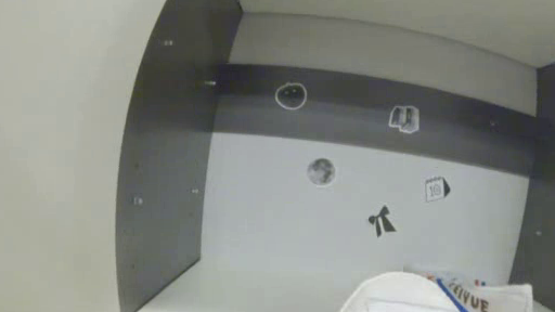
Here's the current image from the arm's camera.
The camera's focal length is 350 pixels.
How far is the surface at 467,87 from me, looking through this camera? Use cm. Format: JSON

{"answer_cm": 45.1}

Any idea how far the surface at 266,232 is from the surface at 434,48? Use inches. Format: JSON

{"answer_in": 15.0}

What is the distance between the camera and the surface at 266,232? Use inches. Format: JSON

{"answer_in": 17.8}

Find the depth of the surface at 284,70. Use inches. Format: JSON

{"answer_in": 17.5}

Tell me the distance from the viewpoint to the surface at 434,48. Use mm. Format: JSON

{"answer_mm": 450}

